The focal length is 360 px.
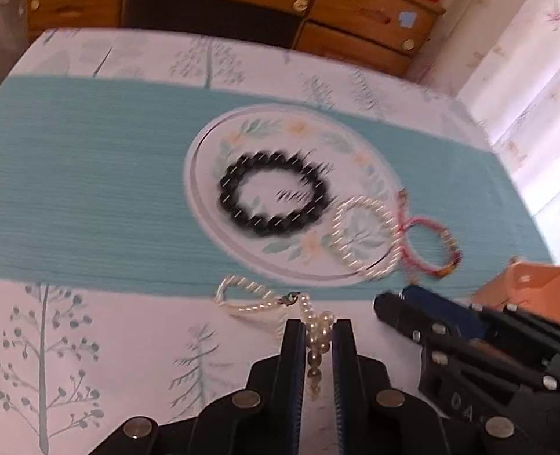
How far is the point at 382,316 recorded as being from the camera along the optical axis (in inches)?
7.72

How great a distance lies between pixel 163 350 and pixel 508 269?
26.7 cm

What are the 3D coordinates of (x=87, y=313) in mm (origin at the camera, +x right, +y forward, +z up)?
(-122, 195, -52)

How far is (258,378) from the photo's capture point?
0.092 metres

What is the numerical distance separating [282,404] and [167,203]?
0.207 metres

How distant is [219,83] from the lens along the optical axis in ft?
1.188

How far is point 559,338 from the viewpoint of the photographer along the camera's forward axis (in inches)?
5.74

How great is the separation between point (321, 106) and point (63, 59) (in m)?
0.314

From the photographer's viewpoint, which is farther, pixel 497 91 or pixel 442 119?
pixel 497 91

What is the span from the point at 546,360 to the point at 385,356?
0.116m

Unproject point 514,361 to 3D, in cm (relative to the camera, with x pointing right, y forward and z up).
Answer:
(13.0, 15.8, -7.7)

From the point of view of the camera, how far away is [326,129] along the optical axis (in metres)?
0.363

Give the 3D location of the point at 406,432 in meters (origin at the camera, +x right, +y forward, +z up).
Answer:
(0.025, 0.062, -0.044)

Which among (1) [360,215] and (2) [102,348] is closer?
(2) [102,348]

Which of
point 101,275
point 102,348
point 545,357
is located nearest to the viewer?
point 545,357

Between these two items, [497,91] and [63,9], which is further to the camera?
[63,9]

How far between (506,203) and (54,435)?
514 mm

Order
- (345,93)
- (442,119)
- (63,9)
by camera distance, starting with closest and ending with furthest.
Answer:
(345,93) → (442,119) → (63,9)

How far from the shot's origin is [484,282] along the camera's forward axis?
29.9 cm

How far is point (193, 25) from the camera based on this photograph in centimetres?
83.5

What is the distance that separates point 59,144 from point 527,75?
0.779 meters

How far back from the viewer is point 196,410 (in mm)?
182

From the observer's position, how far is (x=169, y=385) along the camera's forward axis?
18.6 centimetres
